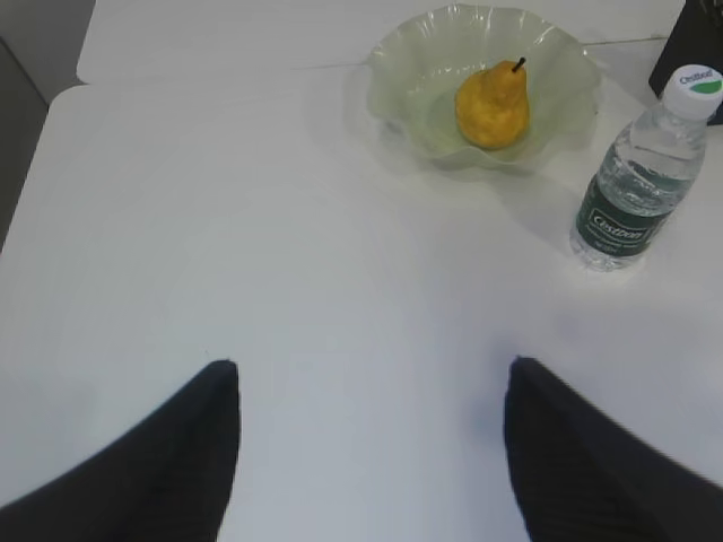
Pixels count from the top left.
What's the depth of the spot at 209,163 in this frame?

55 centimetres.

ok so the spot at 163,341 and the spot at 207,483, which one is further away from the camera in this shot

The spot at 163,341.

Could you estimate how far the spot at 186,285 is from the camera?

47 centimetres.

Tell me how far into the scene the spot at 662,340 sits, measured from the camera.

43 centimetres.

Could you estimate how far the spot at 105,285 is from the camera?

47 centimetres.

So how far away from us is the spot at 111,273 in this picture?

48 centimetres.

